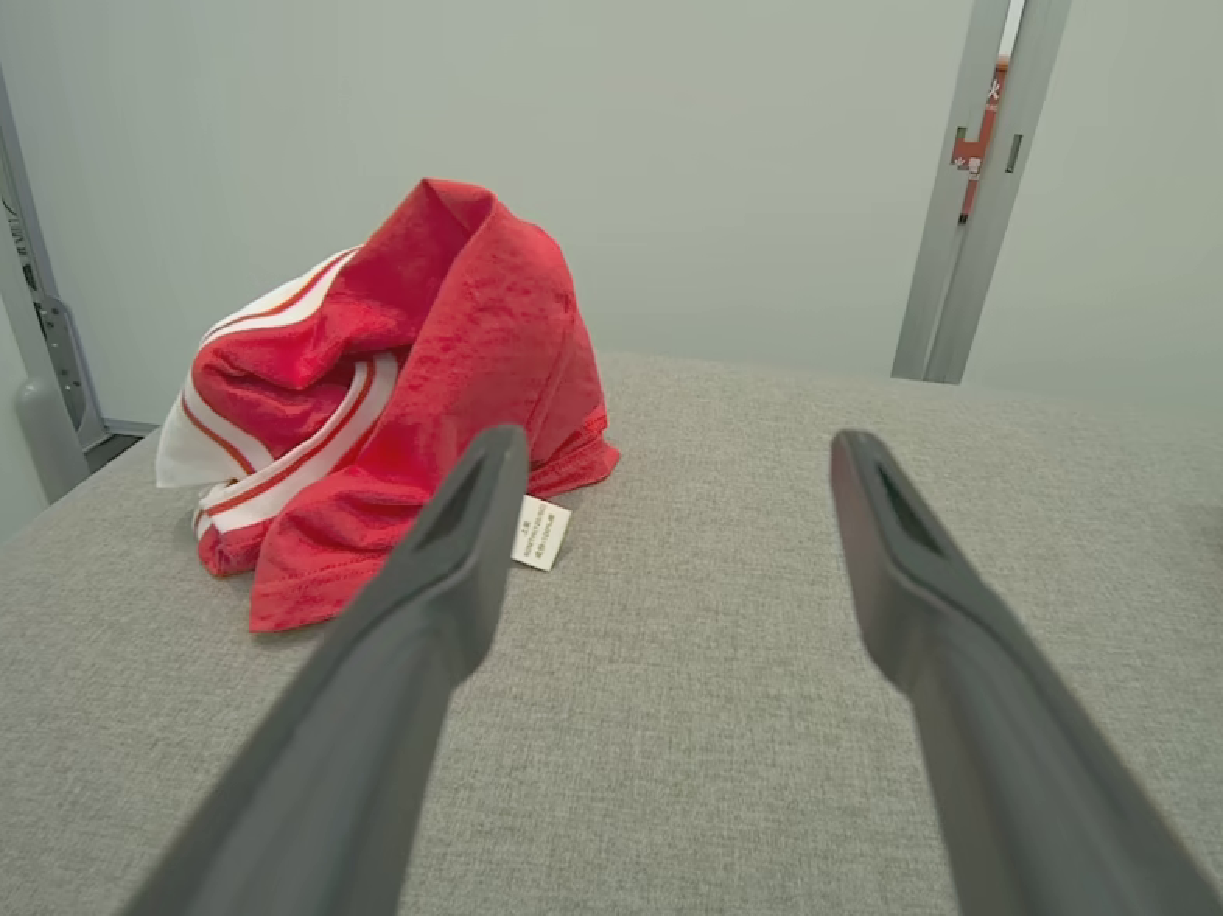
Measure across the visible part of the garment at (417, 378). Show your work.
Actual span ≈ 16.5 cm
Opposite edges: (210, 484), (576, 298)
Span in pixels = sqrt((576 - 210)^2 + (484 - 298)^2) = 411 px
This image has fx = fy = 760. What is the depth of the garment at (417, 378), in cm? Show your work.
Distance = focal length * actual span / span in pixels = 760 * 16.5 / 411 = 30.5 cm
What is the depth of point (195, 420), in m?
0.281
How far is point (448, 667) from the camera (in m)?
0.080
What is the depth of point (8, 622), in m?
0.281
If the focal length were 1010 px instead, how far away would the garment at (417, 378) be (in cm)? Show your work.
Distance = focal length * actual span / span in pixels = 1010 * 16.5 / 411 = 40.5 cm
